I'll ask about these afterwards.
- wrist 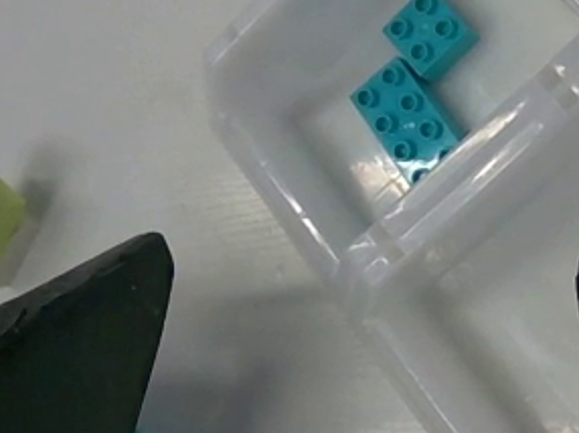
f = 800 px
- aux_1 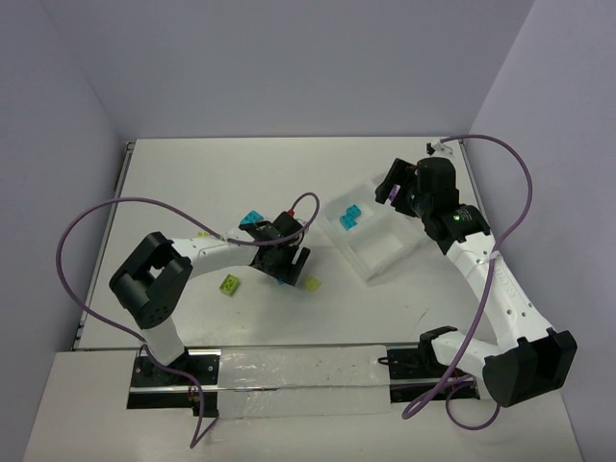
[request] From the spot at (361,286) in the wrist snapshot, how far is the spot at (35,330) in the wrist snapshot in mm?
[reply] 223
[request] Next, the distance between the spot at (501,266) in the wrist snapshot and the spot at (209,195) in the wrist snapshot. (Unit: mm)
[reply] 168
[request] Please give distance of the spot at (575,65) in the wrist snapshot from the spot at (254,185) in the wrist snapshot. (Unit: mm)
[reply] 174
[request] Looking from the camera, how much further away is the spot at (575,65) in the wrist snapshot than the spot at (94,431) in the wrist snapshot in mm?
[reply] 147
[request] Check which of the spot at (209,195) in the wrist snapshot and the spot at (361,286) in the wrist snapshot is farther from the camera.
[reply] spot at (209,195) in the wrist snapshot
